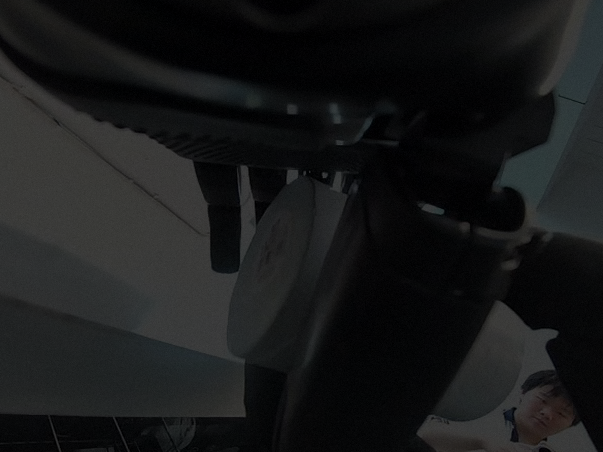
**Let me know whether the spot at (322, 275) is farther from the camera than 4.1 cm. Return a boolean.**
true

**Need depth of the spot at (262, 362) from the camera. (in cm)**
~9.9 cm

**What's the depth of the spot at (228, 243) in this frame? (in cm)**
~16.3 cm

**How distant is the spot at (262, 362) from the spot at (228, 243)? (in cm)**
~7.6 cm

